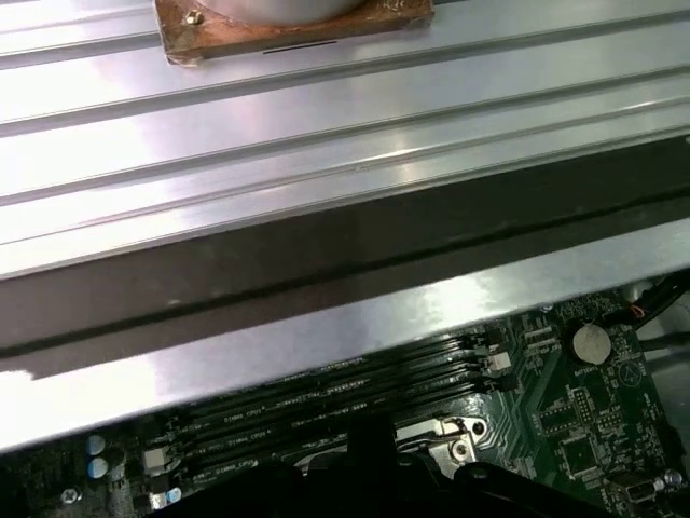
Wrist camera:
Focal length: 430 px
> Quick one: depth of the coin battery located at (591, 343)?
The estimated depth of the coin battery located at (591, 343) from the camera is 8.2 inches.
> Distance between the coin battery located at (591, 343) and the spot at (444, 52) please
The actual distance between the coin battery located at (591, 343) and the spot at (444, 52) is close to 7.4 inches.
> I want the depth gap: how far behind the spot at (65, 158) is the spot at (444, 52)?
From the camera, the spot at (444, 52) is more distant than the spot at (65, 158) by 1.5 inches.
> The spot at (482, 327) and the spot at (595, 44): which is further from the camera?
Checking the spot at (482, 327) against the spot at (595, 44), the farther from the camera turns out to be the spot at (595, 44).
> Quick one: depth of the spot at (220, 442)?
The distance between the camera and the spot at (220, 442) comes out to 7.3 inches.
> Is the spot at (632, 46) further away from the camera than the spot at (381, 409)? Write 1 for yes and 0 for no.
1
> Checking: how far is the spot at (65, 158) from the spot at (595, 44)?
Measured in 3D, the distance from the spot at (65, 158) to the spot at (595, 44) is 12.8 inches.
